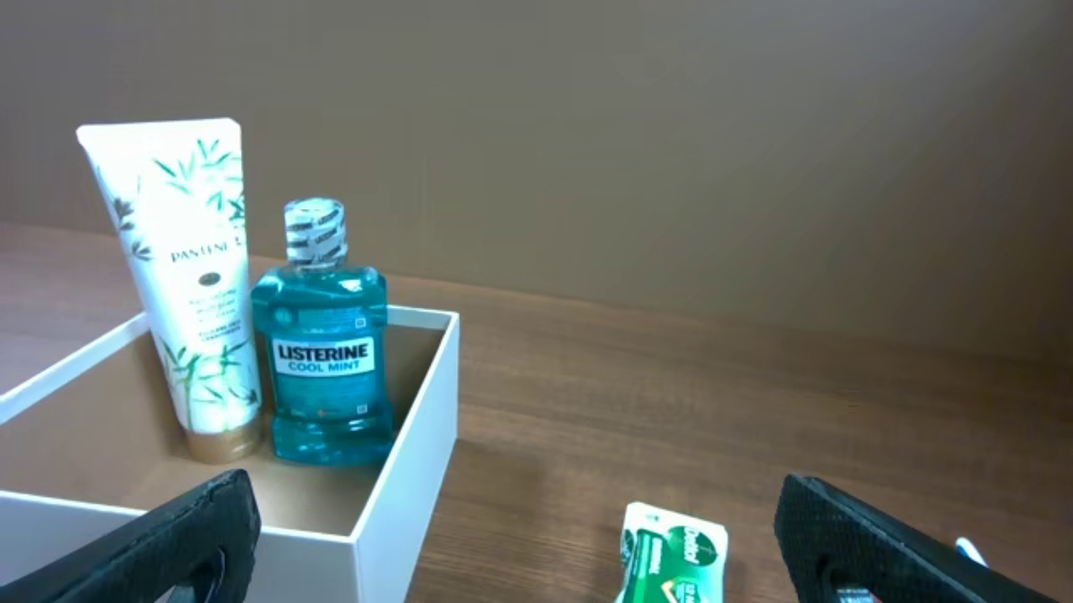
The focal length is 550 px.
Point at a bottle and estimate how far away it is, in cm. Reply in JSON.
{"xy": [319, 295], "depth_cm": 30.3}
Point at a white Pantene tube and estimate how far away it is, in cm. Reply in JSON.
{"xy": [165, 164], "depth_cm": 28.0}
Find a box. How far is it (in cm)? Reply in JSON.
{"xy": [94, 459], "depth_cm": 29.8}
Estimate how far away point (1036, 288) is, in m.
0.552
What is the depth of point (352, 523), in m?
0.319
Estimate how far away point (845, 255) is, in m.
0.569
